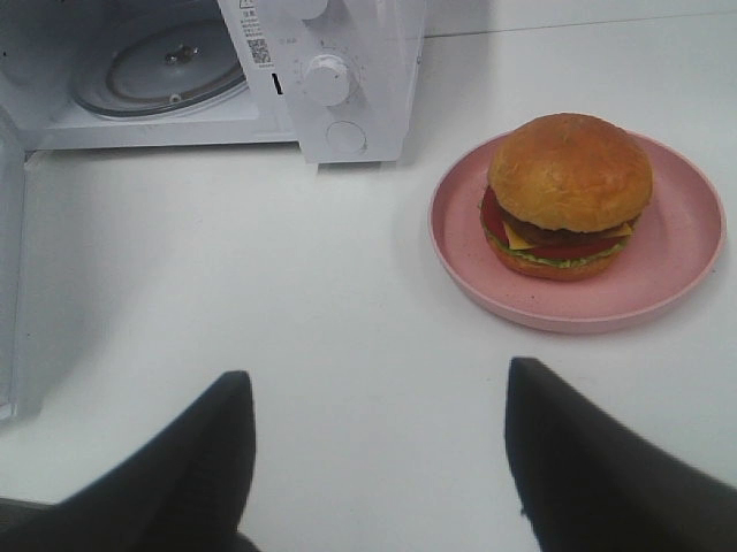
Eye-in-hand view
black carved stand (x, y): black carved stand not found
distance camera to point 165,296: 479 mm
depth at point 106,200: 572 mm
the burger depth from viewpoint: 362 mm
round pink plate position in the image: 681,269
